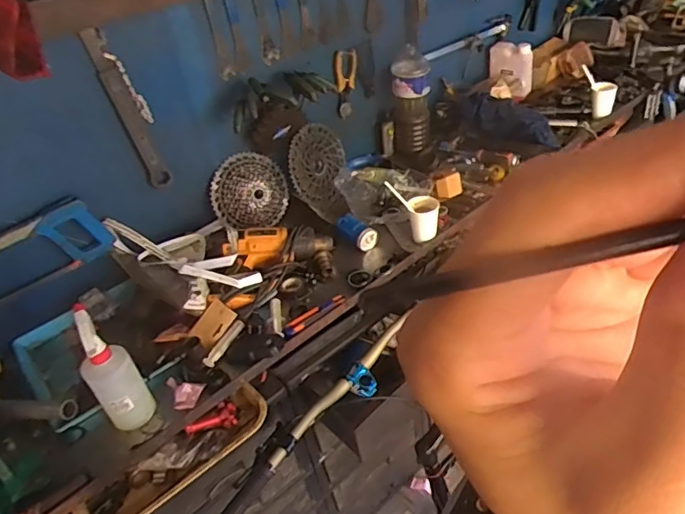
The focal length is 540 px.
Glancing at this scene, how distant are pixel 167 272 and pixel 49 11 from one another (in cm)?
55.3

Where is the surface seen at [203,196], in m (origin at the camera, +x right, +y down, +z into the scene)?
(-0.344, -0.151, 1.358)

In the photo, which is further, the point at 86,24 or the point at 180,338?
the point at 180,338

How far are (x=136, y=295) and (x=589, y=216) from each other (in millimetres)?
1156

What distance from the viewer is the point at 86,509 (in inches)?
35.81

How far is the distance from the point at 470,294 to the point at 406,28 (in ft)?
4.881

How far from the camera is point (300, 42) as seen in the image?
1244mm

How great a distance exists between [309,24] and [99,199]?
1.984 feet

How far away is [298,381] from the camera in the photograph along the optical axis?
1.137 m

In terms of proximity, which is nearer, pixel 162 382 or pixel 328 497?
pixel 162 382

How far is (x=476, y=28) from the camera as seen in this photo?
1621 millimetres

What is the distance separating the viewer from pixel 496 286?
0.334ft

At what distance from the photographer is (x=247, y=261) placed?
1.144m

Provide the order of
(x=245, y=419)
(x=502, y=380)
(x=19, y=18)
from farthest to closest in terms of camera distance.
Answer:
(x=245, y=419)
(x=19, y=18)
(x=502, y=380)

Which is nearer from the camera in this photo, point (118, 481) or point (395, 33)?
point (118, 481)

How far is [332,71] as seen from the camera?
4.441 feet

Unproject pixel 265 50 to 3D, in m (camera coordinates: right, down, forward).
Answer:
(-0.168, -0.454, 1.194)

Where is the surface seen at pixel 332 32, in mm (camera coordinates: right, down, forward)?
(-24, -546, 1307)

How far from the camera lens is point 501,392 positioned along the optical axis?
0.117 metres

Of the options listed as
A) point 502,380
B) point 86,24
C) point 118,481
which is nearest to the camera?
point 502,380

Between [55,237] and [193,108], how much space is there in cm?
37.9

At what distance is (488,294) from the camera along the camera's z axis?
0.340 feet

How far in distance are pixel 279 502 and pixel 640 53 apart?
1907 millimetres
